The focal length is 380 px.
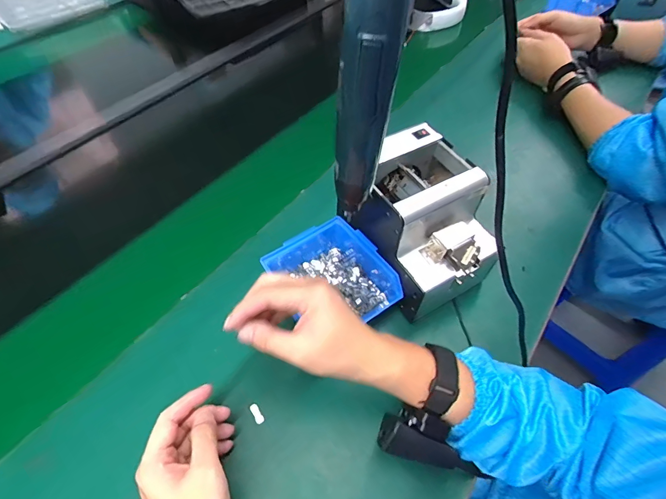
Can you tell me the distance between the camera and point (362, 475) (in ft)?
1.24

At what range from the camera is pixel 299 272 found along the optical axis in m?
0.50

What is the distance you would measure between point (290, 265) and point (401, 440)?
254 mm

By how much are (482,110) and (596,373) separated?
902mm

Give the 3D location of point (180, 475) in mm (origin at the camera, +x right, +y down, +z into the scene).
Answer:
(-125, 185, 312)

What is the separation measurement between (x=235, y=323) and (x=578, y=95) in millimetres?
717

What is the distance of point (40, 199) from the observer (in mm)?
1421

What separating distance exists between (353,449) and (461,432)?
11.1 cm

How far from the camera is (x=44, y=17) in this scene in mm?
990

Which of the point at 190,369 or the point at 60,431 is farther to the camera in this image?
the point at 190,369

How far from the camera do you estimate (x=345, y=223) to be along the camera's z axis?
49.1 centimetres

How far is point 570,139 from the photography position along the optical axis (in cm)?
69.2

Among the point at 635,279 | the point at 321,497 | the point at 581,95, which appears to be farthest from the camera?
the point at 635,279

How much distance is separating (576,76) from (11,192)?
1.75 metres

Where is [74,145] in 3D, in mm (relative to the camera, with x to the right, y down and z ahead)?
(-496, -201, 730)

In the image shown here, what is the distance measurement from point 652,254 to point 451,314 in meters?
0.48

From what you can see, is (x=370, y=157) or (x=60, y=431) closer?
(x=370, y=157)

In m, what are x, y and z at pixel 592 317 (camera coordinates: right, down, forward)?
(0.862, 0.225, 1.263)

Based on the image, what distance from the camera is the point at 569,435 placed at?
1.093 ft

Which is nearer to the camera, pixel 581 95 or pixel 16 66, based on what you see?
pixel 581 95

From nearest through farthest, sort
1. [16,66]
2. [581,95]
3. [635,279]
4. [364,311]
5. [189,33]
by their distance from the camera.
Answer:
[364,311], [581,95], [635,279], [189,33], [16,66]

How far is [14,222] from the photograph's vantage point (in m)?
1.40

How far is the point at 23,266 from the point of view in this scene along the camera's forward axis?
1478mm
